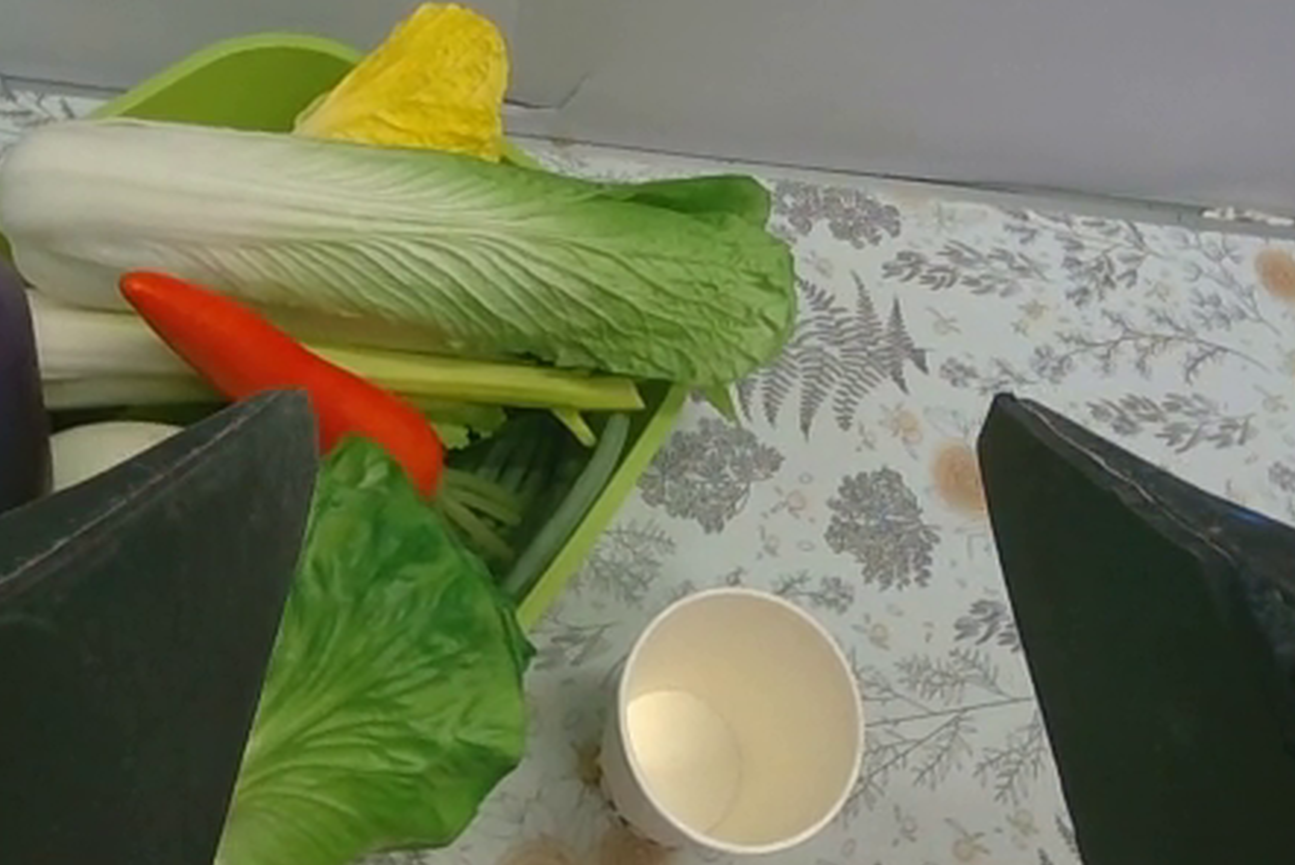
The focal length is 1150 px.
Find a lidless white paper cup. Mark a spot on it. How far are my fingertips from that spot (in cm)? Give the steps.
Where the fingertips would meet: pixel (649, 422), depth ≈ 14.9 cm
Lidless white paper cup: pixel (742, 719), depth ≈ 48.1 cm
Ahead = object depth - fingertip depth = 48.1 - 14.9 = 33.2 cm
Right of the fingertips ≈ 3.6 cm
Down from the fingertips ≈ 16.5 cm
Distance = √(ahead² + right² + down²) = √(33.2² + 3.6² + 16.5²) = 37.2 cm
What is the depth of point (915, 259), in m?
0.66
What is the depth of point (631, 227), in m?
0.45
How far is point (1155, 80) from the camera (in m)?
0.65
